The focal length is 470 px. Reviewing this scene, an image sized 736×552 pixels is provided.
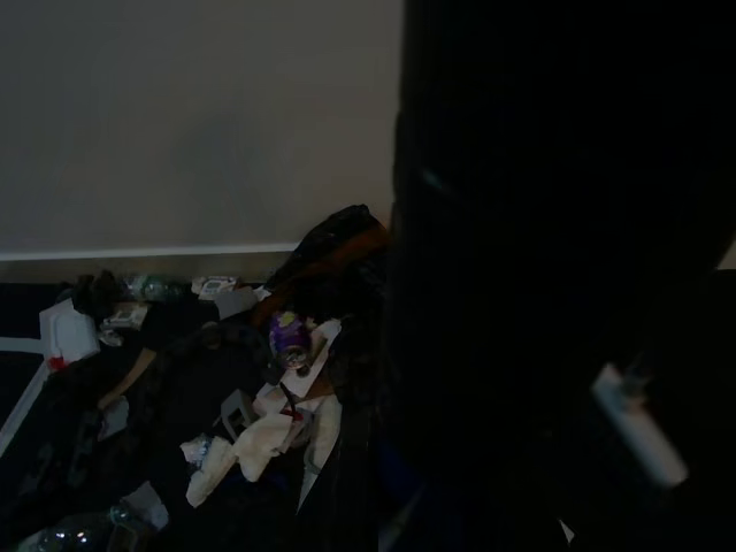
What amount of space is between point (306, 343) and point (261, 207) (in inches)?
6.26

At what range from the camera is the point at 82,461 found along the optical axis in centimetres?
45.8

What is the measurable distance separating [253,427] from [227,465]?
0.041 m

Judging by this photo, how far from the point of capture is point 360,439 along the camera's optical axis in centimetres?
7.4

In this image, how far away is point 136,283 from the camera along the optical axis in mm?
583

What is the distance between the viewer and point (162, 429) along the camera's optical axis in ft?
1.565

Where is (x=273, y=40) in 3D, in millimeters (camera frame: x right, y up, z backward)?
(-82, 197, -375)

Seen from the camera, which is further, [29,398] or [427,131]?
[29,398]

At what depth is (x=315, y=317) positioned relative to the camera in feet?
1.651

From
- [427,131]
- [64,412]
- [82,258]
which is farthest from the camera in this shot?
[82,258]

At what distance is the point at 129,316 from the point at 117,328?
0.019m

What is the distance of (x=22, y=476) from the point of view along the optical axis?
467 millimetres

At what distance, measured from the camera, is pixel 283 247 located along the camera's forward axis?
21.43 inches

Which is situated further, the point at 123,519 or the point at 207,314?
the point at 207,314

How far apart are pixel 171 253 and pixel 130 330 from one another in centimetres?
10.7

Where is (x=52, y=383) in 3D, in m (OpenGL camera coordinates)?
(-0.348, -0.110, -0.497)

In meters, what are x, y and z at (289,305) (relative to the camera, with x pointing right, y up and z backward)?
(-0.094, -0.027, -0.521)

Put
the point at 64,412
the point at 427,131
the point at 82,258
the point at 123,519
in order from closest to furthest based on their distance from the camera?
the point at 427,131, the point at 123,519, the point at 64,412, the point at 82,258

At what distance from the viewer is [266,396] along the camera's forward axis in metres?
0.471

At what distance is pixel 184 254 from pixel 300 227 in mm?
159

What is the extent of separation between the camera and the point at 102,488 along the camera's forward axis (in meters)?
0.443

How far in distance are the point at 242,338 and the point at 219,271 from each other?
11.1 cm

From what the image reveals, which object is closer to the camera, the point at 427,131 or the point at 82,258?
the point at 427,131
